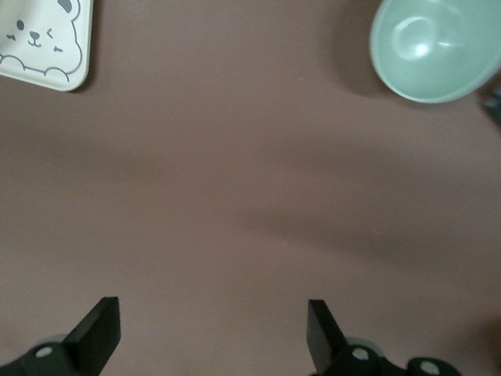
The left/right gap between the gripper fingers and the white plate located at (34, 41) measures nine inches to the left.
The along-axis distance from the fingertips to the white plate located at (34, 41) works out to nine inches.
In the end effector frame, the vertical misalignment between the approach axis and the white plate located at (34, 41) is eight inches up.
